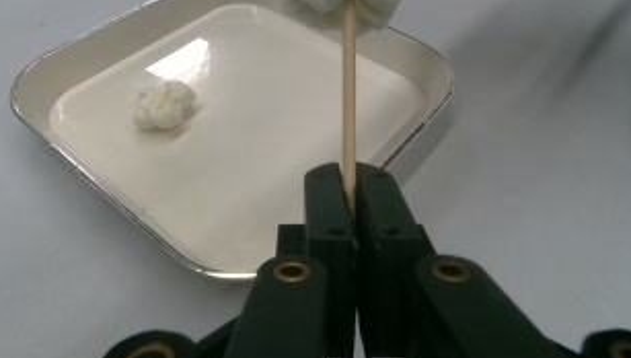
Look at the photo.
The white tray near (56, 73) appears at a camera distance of 19.6 cm.
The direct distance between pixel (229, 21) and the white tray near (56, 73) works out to 9.3 cm.
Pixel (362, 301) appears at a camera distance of 8.2 cm.
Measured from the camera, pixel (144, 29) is 22.2 cm away.
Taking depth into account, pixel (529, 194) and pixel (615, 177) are 4.2 cm apart.
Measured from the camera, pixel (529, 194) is 18.6 cm away.
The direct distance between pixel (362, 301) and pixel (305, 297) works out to 2.1 cm.
